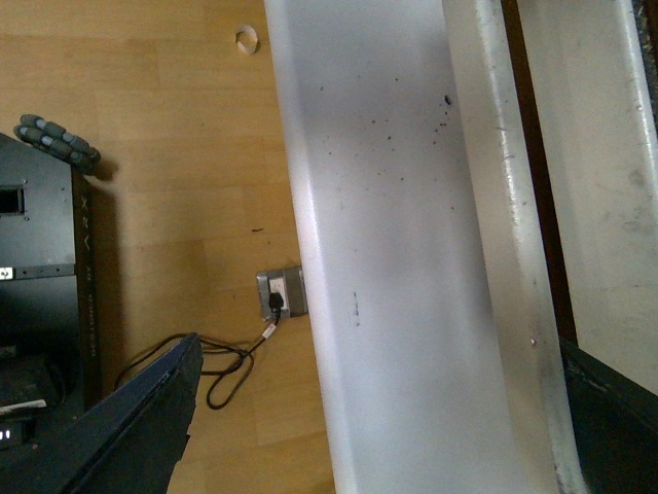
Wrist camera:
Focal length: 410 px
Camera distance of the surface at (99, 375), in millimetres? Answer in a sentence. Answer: The z-distance from the camera to the surface at (99, 375) is 861 millimetres.
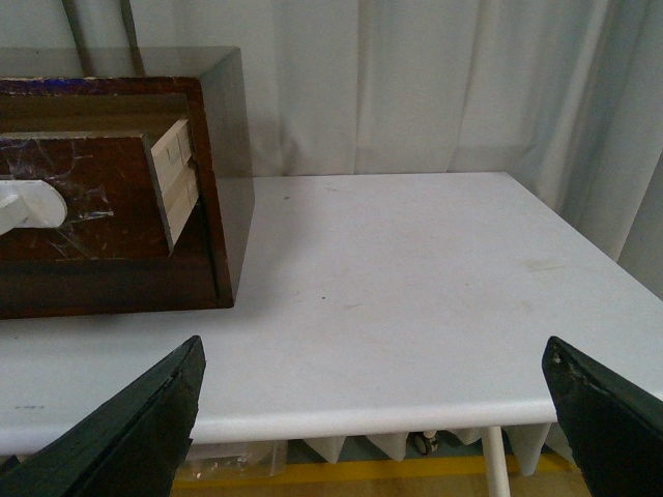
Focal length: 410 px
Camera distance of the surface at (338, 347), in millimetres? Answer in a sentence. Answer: The z-distance from the camera to the surface at (338, 347) is 366 millimetres.
